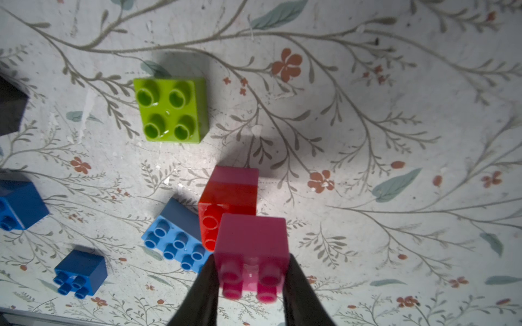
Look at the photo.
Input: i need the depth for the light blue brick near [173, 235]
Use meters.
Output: approx. 0.137 m
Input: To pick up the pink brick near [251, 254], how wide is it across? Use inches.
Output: approx. 1.2 in
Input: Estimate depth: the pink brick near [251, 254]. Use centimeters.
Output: approx. 7.5 cm
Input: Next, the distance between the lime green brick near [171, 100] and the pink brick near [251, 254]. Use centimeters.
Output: approx. 7.7 cm
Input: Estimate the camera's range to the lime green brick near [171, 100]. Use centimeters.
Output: approx. 9.1 cm
